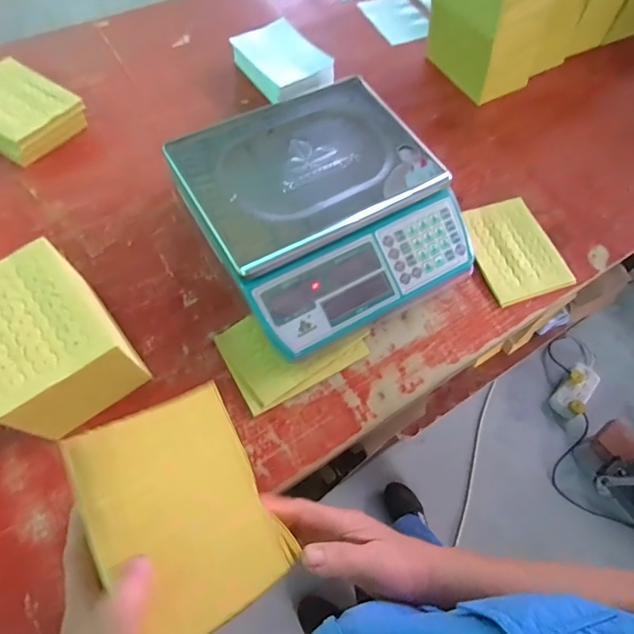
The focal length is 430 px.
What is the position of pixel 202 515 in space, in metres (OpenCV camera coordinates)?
(-0.082, 0.146, 0.316)

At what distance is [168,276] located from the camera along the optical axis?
59.5 centimetres

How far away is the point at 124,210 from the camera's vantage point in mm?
646

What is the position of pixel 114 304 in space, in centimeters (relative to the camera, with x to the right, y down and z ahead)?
(-25.4, -1.4, 57.7)

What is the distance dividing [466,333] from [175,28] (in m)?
0.770

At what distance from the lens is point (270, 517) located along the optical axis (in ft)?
1.065

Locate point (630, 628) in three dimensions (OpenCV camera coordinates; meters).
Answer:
(0.161, 0.160, 0.198)

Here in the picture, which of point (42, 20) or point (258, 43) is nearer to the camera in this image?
point (258, 43)

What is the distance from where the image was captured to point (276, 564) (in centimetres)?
30.2

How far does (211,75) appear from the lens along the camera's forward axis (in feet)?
2.577

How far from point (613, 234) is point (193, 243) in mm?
615

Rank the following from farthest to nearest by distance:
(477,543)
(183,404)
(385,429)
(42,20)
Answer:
(42,20) → (477,543) → (385,429) → (183,404)

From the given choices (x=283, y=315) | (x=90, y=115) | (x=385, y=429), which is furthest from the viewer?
(x=385, y=429)

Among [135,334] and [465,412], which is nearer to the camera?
[135,334]

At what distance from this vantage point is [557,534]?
47.60 inches

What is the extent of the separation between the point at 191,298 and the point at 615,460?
1213 millimetres

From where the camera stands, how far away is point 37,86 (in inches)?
27.96

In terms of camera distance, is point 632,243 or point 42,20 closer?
point 632,243

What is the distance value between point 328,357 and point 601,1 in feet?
2.560

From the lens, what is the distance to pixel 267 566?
301 mm

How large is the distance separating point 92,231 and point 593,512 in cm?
145.4

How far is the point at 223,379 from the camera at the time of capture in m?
0.530

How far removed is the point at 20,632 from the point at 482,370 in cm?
102.0
